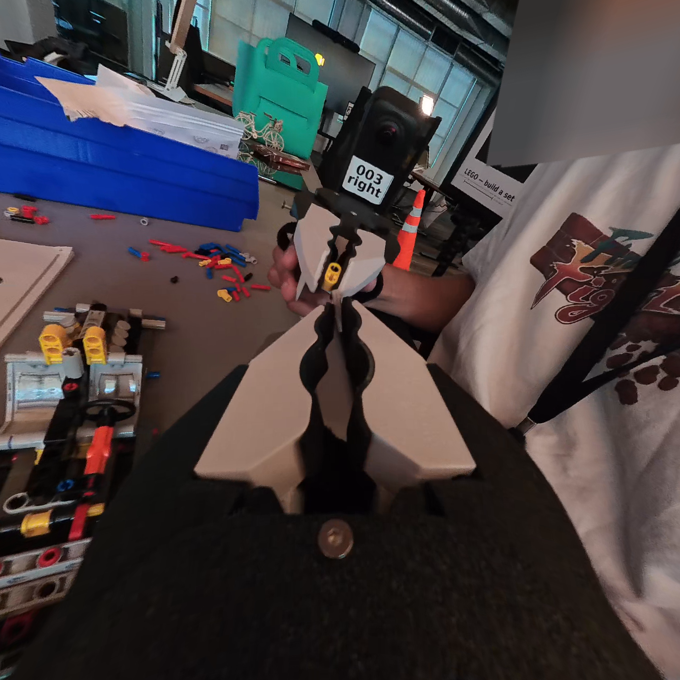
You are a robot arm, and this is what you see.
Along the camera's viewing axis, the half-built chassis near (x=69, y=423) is 0.138 meters out.
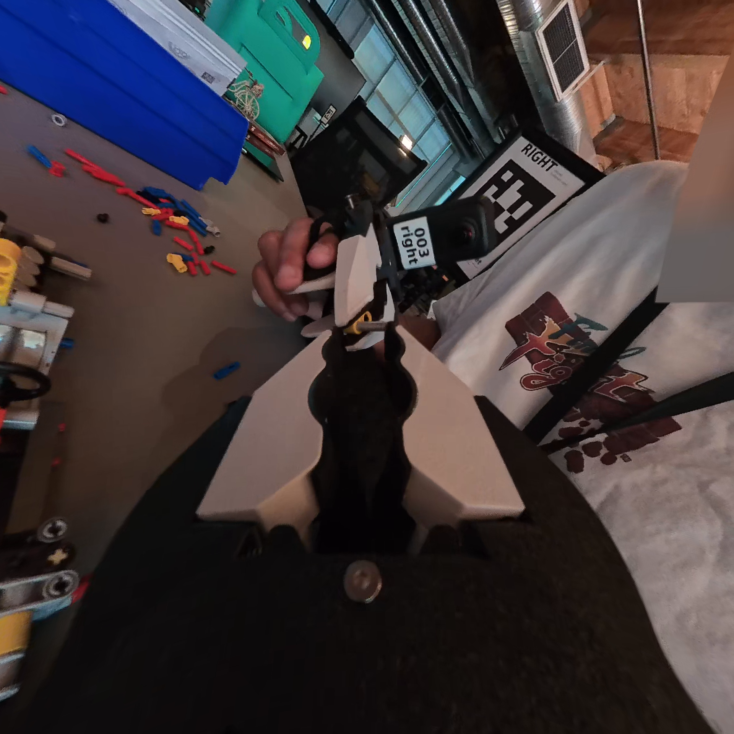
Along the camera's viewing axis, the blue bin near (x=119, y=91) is 0.279 meters out.
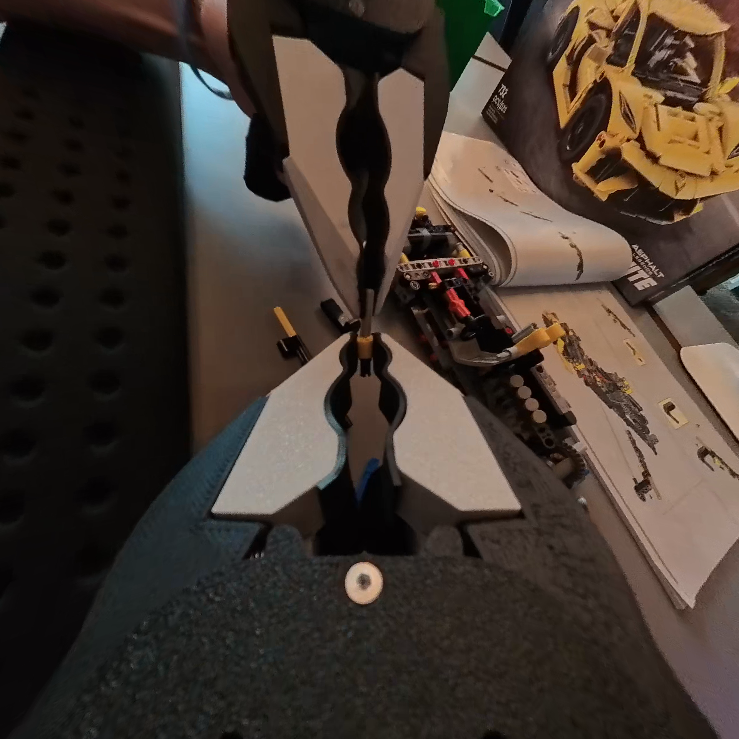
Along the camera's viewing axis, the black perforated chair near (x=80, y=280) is 0.143 meters out.
